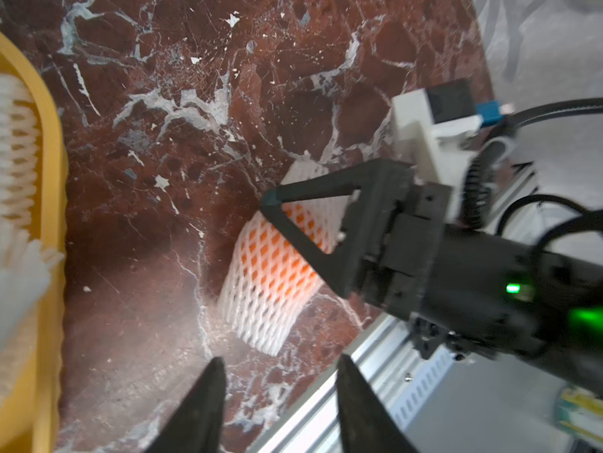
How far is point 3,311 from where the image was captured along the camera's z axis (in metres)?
0.072

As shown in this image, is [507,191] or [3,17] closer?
[3,17]

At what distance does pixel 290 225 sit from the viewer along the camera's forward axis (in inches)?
5.86

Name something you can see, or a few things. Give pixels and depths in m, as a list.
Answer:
- yellow bowl (52,157): 0.100 m

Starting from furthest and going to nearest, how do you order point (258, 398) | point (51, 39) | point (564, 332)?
1. point (258, 398)
2. point (51, 39)
3. point (564, 332)

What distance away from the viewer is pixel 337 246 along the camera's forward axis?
12.8cm

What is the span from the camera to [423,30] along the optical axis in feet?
1.134

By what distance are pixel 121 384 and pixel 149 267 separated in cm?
7.7

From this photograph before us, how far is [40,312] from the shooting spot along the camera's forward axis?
9.9cm

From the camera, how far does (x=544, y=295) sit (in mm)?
128

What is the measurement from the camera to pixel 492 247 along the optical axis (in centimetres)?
14.1

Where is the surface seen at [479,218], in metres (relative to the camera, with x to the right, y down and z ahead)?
(0.097, -0.004, 0.149)

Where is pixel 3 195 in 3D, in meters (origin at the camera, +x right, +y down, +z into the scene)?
(-0.115, -0.011, 0.088)

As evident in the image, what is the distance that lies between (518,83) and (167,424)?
0.650m

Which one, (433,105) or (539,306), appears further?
(433,105)

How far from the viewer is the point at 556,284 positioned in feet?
0.421

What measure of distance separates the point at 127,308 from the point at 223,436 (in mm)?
128

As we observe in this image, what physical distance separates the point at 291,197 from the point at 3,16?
0.199 meters
